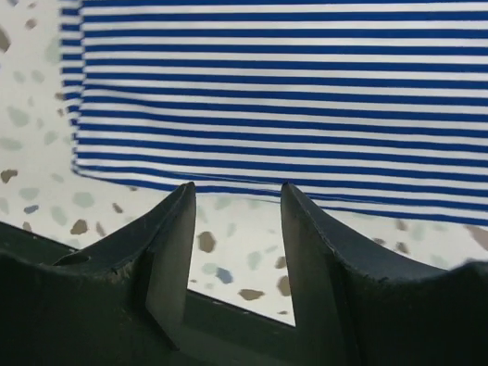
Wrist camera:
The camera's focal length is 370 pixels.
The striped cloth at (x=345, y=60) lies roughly twelve centimetres from the fingertips.
